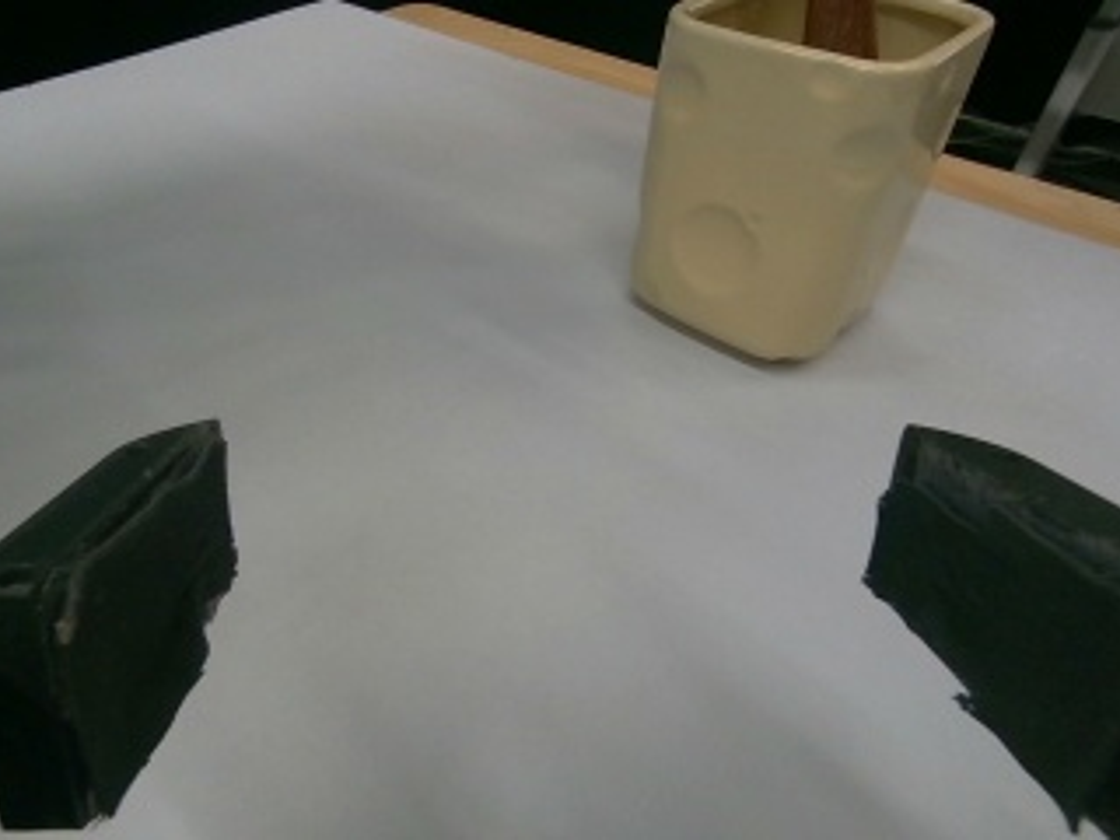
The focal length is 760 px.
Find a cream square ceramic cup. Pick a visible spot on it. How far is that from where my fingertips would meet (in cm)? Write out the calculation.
Where the fingertips would meet: pixel (534, 477), depth ≈ 11.2 cm
Cream square ceramic cup: pixel (799, 131), depth ≈ 22.1 cm
Ahead = object depth - fingertip depth = 22.1 - 11.2 = 10.9 cm
Right of the fingertips ≈ 8.6 cm
Down from the fingertips ≈ -9.3 cm
Total distance = √(ahead² + right² + down²) = √(10.9² + 8.6² + (-9.3)²) = 16.7 cm
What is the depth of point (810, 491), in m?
0.239
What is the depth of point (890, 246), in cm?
27.2
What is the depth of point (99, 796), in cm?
6.4
